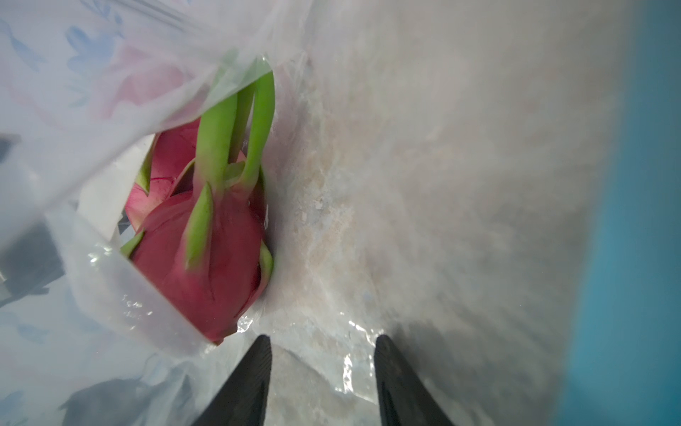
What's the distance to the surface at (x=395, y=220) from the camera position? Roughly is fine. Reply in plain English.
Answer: The camera is 10 centimeters from the surface at (x=395, y=220).
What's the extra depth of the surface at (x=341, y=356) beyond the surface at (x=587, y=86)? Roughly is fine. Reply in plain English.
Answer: Roughly 6 centimeters farther from the camera.
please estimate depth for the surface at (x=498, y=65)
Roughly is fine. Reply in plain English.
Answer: Roughly 7 centimeters from the viewpoint.
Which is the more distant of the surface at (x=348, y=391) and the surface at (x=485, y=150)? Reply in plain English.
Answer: The surface at (x=348, y=391), by depth.
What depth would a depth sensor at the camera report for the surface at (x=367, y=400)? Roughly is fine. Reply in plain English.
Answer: 11 centimeters from the camera.
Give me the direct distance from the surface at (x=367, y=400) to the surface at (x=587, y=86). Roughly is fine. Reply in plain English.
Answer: roughly 12 centimeters
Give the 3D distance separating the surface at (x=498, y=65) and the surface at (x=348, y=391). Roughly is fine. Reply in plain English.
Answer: I'd say 14 centimeters.
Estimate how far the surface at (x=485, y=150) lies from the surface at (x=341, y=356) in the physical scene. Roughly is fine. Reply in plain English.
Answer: Looks like 11 centimeters.
